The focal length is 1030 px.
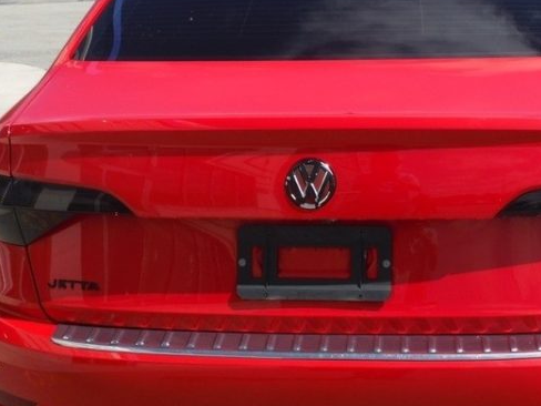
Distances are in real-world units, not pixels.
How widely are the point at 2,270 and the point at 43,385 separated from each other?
0.31 metres

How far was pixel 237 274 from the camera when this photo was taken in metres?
2.37

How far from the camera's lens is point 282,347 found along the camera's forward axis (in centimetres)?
233

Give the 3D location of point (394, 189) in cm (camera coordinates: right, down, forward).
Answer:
(27, -3, 227)

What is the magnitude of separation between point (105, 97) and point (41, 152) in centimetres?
25

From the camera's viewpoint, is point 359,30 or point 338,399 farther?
point 359,30

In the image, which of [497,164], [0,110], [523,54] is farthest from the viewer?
[0,110]

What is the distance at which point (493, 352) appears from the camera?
228 centimetres

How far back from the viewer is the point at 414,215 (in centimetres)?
228

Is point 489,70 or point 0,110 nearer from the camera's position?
point 489,70

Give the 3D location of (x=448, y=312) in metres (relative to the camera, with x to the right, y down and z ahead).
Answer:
(0.40, 0.25, 2.32)

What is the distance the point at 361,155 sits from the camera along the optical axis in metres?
2.28

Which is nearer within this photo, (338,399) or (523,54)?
(338,399)

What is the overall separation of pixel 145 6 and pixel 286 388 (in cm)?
143

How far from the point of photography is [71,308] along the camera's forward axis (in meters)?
2.47

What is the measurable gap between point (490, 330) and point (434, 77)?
26.1 inches

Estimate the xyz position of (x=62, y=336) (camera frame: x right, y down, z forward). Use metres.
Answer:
(-0.49, 0.32, 2.46)

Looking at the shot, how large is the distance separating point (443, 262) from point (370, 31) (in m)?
0.87

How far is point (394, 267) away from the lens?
2326 mm

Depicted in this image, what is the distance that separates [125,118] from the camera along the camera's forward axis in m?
2.40

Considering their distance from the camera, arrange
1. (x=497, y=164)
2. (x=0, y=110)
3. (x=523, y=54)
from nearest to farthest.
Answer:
(x=497, y=164)
(x=523, y=54)
(x=0, y=110)

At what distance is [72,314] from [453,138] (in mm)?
993

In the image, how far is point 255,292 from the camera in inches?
92.8
